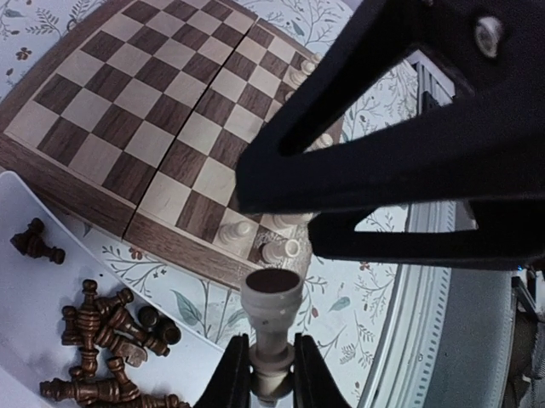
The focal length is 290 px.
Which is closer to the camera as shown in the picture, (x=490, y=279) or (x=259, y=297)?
(x=259, y=297)

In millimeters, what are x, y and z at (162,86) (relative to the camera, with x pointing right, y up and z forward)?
(-89, 94, 217)

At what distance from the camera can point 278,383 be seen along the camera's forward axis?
0.079 metres

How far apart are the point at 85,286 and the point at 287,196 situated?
17.3 cm

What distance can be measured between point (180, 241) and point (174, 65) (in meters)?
0.153

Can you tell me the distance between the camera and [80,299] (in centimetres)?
16.6

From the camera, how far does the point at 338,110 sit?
67 millimetres

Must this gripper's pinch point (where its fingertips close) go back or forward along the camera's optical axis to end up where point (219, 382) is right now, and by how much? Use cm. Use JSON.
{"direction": "back", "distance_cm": 3.0}

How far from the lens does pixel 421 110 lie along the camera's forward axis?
19.26 inches

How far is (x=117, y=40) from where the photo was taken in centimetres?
20.7

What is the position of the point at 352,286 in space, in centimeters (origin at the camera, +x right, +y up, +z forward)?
(8.6, -9.0, 28.8)

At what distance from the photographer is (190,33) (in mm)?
245

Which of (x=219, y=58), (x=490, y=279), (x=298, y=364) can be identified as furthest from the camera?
(x=490, y=279)

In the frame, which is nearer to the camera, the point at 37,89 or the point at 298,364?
the point at 298,364

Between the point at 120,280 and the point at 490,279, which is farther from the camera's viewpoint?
the point at 490,279

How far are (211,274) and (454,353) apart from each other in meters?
0.415

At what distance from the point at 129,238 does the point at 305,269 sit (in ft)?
0.460

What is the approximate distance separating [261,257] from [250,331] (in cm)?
6.5

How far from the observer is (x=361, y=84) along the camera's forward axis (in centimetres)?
6.4

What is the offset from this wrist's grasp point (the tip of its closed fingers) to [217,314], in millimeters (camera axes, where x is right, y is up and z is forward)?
(-42, -39, 121)

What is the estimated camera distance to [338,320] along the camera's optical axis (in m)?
0.268

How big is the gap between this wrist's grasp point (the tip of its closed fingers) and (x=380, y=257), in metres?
0.049

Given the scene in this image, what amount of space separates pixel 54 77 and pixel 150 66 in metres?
0.083

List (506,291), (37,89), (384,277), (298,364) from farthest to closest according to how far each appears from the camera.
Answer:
(506,291) → (384,277) → (37,89) → (298,364)

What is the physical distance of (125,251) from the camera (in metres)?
0.194

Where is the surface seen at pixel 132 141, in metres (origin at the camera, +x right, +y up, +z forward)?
(-0.101, 0.043, 0.193)

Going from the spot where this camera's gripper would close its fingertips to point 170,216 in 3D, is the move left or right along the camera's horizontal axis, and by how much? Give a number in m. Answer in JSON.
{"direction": "left", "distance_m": 0.070}
